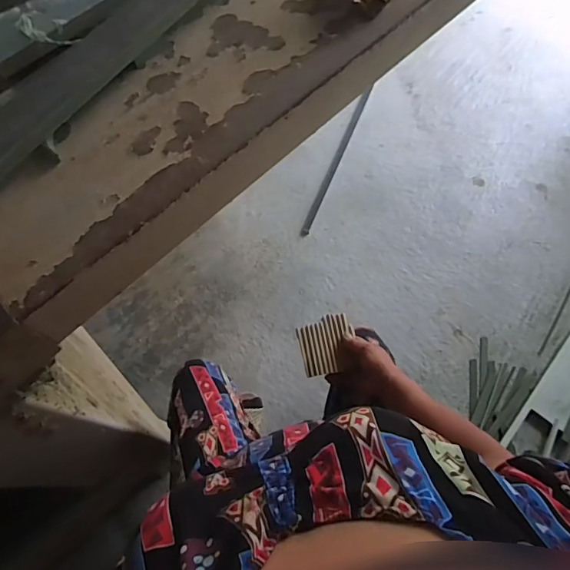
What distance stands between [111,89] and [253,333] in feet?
2.859

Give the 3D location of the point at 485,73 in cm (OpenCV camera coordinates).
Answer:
(76.2, -80.5, 166.1)

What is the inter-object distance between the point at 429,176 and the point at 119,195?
4.172ft

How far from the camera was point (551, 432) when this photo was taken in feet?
3.683

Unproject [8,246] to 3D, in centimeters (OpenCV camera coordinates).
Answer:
(-25.1, -3.5, 39.7)

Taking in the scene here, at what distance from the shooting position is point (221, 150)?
1.420ft

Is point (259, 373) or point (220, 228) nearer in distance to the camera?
point (259, 373)

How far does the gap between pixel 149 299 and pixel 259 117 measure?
3.249ft

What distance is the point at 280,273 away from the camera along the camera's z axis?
133.7 cm

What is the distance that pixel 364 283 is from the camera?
1.318 metres

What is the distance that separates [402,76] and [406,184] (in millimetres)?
495

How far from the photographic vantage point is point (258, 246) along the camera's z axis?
1378mm

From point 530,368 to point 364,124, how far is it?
3.251 feet

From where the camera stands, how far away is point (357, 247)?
53.56 inches

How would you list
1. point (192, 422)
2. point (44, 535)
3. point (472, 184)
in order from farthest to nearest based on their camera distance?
point (472, 184)
point (44, 535)
point (192, 422)

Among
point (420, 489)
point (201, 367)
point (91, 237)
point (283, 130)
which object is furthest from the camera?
point (201, 367)

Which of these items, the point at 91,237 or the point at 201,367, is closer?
the point at 91,237

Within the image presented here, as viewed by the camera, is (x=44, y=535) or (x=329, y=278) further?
(x=329, y=278)

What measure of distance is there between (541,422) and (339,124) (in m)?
1.142

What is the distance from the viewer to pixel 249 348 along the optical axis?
124.4 cm

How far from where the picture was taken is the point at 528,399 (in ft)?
3.845

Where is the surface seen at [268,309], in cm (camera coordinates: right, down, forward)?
(-4.9, 7.4, 129.4)

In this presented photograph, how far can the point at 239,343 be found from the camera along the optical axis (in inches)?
49.18
